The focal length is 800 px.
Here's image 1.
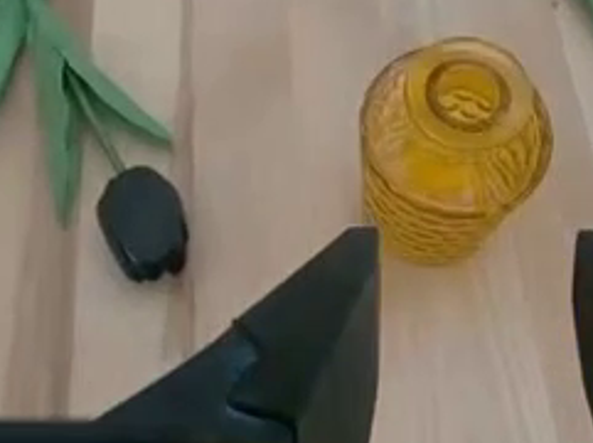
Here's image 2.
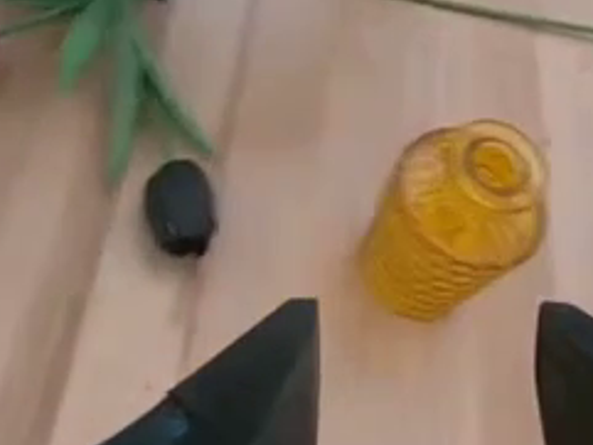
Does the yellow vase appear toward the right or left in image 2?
Right.

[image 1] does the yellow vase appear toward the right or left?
Right.

